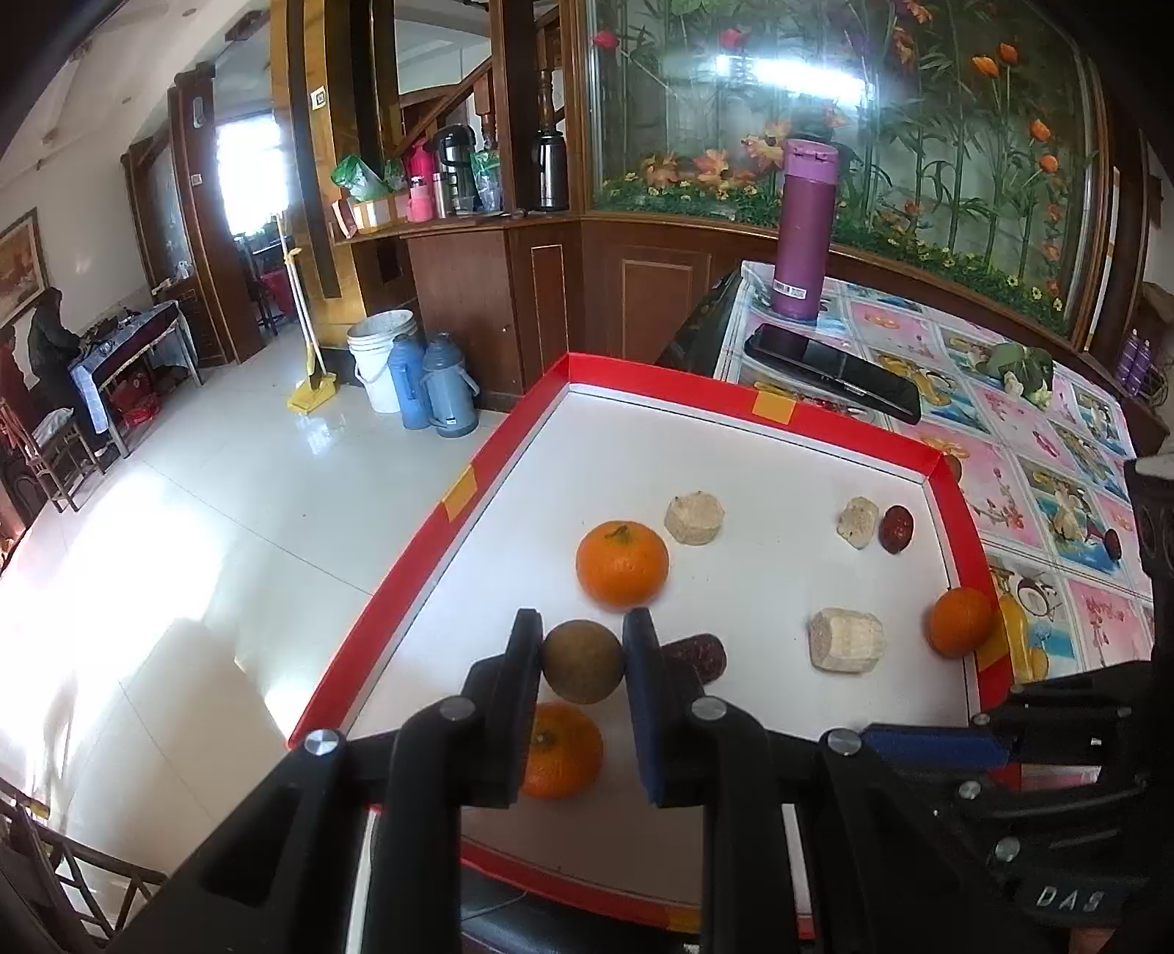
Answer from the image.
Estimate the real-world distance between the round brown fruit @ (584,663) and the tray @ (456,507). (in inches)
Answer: Estimated: 4.2 in.
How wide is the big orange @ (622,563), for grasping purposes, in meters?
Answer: Around 0.036 m across.
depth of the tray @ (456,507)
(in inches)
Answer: The tray @ (456,507) sits about 7.5 in away.
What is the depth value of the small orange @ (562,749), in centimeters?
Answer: Looks like 11.4 cm.
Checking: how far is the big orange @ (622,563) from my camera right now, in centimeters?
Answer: Estimated at 16.0 cm.
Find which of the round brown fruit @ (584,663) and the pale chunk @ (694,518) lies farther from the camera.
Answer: Probably the pale chunk.
